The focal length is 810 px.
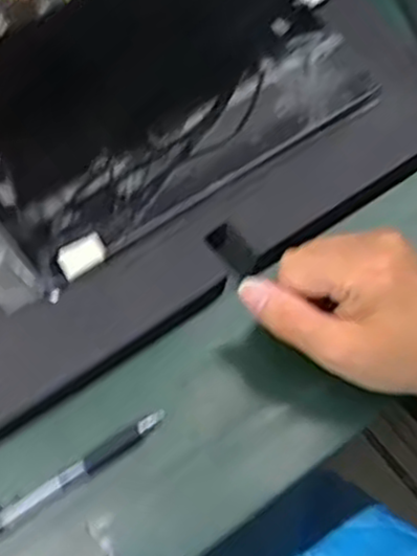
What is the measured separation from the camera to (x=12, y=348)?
444 millimetres

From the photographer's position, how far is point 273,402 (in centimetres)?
47.4

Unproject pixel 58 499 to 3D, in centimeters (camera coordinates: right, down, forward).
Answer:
(-8.2, 12.2, 42.7)

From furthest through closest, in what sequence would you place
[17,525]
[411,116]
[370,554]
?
[370,554], [411,116], [17,525]

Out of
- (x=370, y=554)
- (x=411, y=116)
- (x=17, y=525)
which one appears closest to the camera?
(x=17, y=525)

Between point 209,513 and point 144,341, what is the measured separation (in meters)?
0.104

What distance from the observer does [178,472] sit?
17.47 inches

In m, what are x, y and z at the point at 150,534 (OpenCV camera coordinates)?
(-0.032, 0.141, 0.428)

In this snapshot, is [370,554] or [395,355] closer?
[395,355]

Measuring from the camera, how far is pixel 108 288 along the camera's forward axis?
459mm

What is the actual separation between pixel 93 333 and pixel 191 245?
0.258 feet

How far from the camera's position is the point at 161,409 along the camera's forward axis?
45.0cm

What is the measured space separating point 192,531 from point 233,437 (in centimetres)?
5.9

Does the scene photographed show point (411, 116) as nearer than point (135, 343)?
No

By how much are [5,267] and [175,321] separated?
0.103 m

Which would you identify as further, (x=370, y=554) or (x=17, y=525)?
(x=370, y=554)

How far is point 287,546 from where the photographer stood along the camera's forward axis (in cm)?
66.0

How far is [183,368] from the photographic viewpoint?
1.535 feet

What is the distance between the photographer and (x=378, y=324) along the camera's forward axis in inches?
16.58

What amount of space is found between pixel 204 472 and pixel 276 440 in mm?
45

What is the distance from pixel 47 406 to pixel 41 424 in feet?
0.035

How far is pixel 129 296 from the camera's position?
18.14 inches

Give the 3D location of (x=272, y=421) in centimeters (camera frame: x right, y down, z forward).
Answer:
(3.7, 8.3, 46.3)
